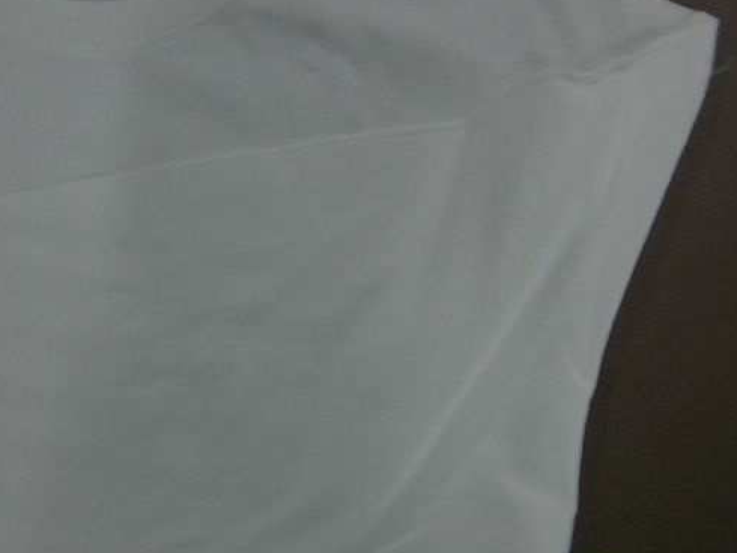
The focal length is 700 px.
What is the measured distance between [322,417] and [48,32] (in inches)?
8.07

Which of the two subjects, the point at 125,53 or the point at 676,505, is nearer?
the point at 676,505

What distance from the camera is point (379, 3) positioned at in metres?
0.30

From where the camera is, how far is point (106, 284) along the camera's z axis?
294mm

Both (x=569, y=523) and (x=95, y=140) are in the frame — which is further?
(x=95, y=140)

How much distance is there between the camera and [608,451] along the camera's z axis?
0.28 metres

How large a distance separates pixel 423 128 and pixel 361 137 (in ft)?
0.09

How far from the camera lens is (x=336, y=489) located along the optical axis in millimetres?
281

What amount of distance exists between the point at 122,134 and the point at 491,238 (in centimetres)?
16.3

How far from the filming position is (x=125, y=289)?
0.29m

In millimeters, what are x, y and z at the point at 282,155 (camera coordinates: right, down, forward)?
(-37, -52, 296)

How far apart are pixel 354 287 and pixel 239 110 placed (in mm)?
91

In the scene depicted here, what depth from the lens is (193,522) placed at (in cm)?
28.5

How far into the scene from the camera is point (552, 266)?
28.5cm

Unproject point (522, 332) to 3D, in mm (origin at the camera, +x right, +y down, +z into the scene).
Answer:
(63, 23, 283)

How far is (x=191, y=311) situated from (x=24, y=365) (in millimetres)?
73

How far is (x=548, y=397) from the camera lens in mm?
281

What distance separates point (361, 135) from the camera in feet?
0.97

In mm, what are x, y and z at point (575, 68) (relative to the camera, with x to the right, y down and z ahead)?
(88, -88, 293)

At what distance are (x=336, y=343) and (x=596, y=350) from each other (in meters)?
0.11
